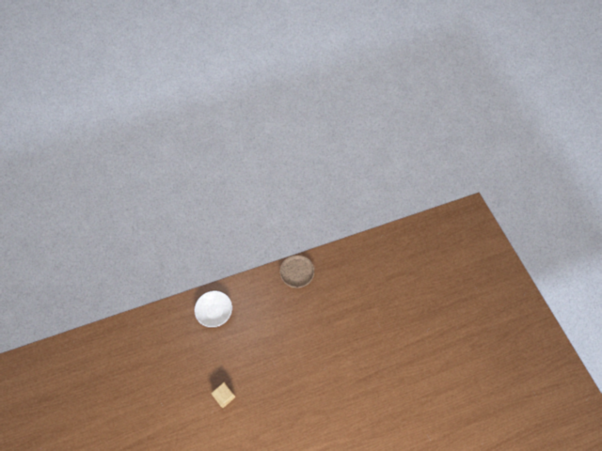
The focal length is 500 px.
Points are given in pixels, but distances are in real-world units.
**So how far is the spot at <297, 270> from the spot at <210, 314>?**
22.5 centimeters

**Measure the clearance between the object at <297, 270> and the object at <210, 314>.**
12.8 centimeters

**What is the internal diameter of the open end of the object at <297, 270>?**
7.7 centimeters

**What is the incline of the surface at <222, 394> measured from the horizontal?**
0°

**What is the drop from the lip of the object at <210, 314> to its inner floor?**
1.8 centimeters

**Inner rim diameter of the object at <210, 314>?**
8.0 centimeters

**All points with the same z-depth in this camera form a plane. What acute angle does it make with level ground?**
26°

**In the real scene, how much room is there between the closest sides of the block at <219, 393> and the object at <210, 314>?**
12.3 centimeters

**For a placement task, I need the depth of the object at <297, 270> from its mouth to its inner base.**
1.0 centimeters

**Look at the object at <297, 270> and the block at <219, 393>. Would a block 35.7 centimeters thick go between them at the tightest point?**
no

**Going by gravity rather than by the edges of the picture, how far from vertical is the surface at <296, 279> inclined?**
90°

